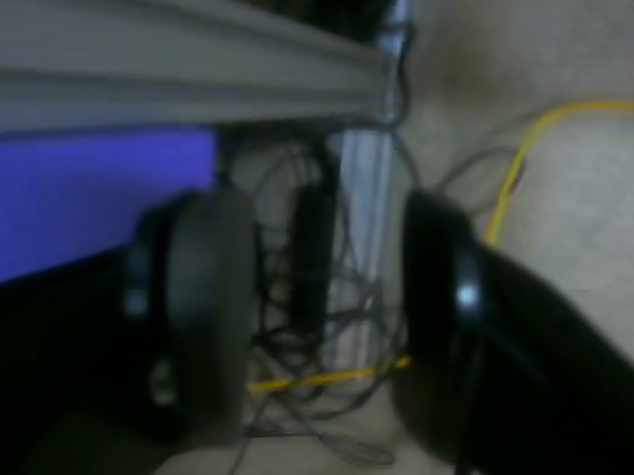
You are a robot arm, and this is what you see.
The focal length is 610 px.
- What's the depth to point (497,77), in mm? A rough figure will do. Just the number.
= 657
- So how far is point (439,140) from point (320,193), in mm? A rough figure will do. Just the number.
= 147
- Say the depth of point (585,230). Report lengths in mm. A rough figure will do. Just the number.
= 666
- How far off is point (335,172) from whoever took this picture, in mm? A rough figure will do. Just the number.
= 689
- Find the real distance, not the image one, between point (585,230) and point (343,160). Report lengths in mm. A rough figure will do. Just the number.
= 278
